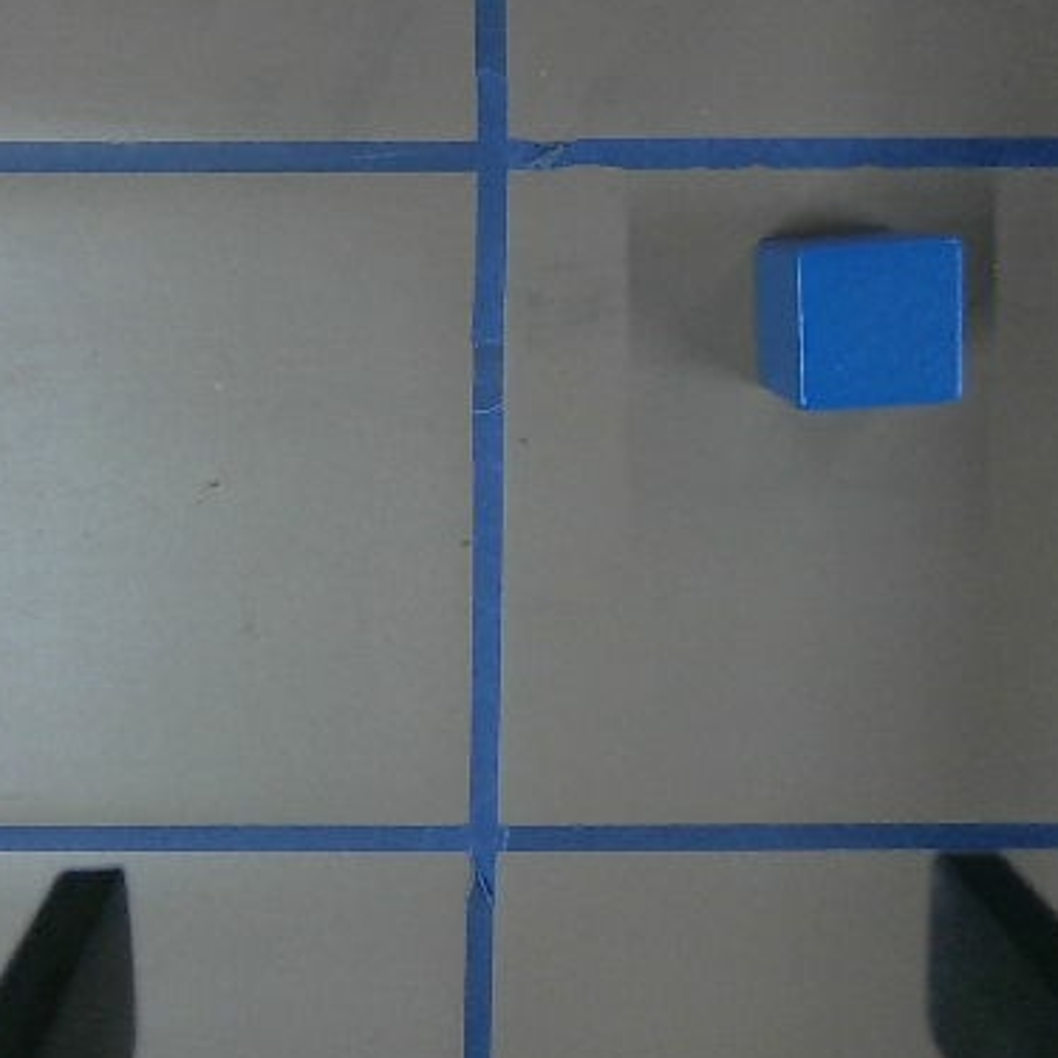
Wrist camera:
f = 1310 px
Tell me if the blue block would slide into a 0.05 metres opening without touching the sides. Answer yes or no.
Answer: no
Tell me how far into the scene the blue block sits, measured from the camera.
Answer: 0.387 metres
